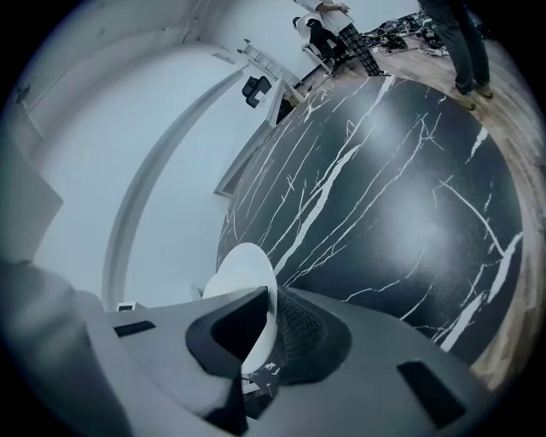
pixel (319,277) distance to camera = 15.2 centimeters
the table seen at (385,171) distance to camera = 11.9 centimeters
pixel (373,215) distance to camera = 12.2 centimeters
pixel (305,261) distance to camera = 17.7 centimeters
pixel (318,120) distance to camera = 25.1 centimeters
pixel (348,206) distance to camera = 15.0 centimeters
